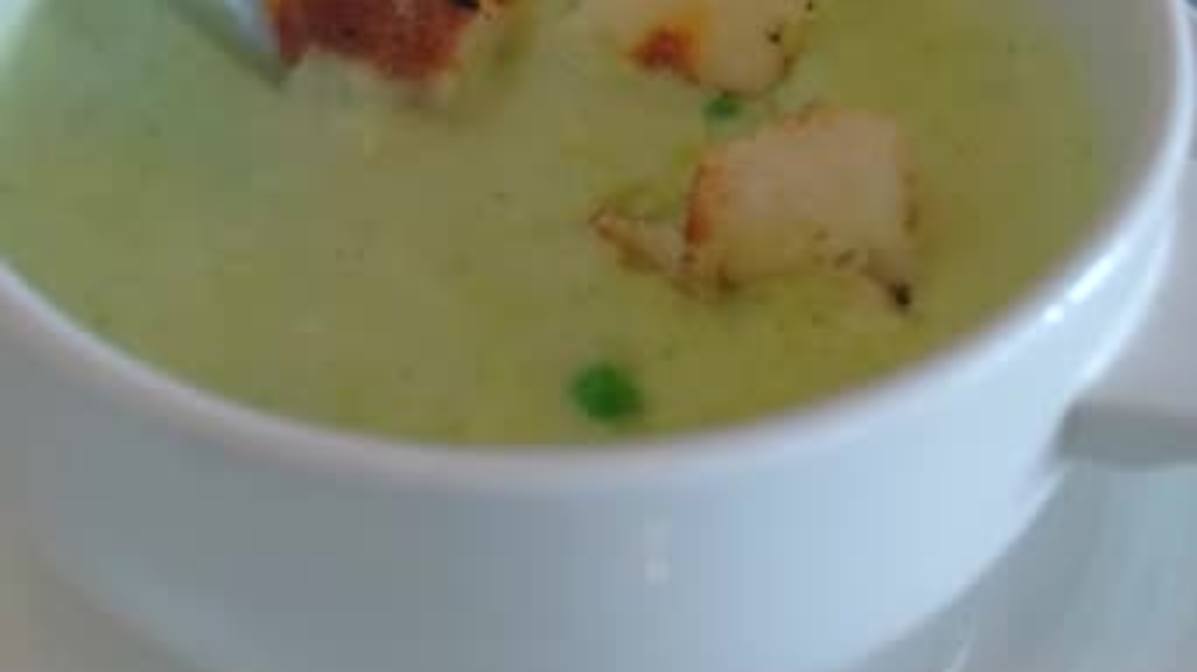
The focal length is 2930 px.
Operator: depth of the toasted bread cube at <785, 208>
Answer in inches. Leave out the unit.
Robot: 10.4
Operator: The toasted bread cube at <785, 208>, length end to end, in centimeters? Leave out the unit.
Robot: 2.9
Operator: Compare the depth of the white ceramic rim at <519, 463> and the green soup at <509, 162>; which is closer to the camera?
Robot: white ceramic rim
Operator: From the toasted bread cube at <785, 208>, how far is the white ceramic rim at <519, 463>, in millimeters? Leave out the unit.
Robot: 56
